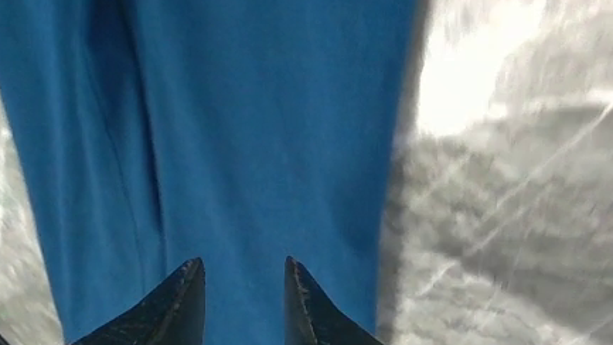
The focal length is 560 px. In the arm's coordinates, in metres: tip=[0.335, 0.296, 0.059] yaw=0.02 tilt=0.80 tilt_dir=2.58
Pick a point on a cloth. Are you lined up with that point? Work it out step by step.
Cloth: at (251, 38)
Where the gripper would land, going straight down: (326, 221)
Error right in the picture ≈ -0.029 m
Error up in the picture ≈ 0.053 m
Picture right, in the arm's axes = (cos(yaw), sin(yaw)) = (cos(0.02), sin(0.02)) = (1.000, 0.020)
Picture up, in the arm's axes = (-sin(yaw), cos(yaw)) = (-0.020, 1.000)
Move = error right * picture right + error up * picture up = -0.029 * (1.000, 0.020) + 0.053 * (-0.020, 1.000) = (-0.030, 0.052) m
Target = tip + move = (0.335, 0.296) + (-0.030, 0.052) = (0.305, 0.348) m
Length of the move = sqrt((-0.030)^2 + 0.052^2) = 0.060 m
Lined up (within 0.02 m)? 0.060 >= 0.02, so no
